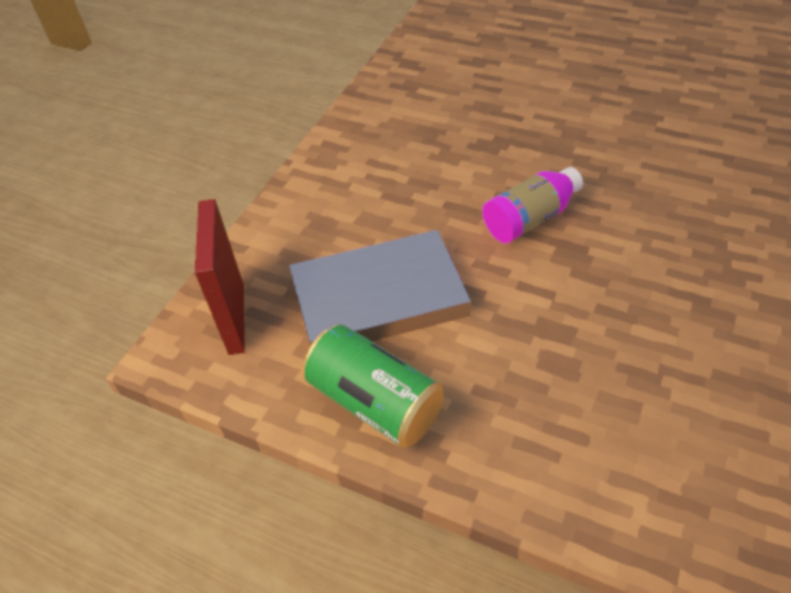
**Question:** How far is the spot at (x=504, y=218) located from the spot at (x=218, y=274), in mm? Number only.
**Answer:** 318

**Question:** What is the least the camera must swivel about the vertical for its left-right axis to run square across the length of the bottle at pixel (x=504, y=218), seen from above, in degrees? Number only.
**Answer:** 58

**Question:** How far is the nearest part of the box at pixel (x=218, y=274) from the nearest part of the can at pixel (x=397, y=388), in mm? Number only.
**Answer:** 85

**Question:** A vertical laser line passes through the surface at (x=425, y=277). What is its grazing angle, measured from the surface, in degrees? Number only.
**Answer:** 90

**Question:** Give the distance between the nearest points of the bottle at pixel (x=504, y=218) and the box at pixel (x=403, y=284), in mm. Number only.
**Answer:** 59

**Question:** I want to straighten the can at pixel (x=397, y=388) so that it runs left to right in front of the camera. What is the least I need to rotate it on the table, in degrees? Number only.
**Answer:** 38

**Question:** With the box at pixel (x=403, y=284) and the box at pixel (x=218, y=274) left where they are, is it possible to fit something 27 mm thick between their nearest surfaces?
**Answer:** Yes

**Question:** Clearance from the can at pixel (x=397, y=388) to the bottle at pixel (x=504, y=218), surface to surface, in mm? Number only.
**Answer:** 213

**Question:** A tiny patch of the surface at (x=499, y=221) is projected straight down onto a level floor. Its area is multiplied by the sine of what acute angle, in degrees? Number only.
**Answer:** 1

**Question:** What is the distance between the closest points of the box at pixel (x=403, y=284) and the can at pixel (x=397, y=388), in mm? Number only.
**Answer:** 5

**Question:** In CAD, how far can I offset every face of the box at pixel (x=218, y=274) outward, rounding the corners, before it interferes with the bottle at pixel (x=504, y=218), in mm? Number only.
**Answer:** 283

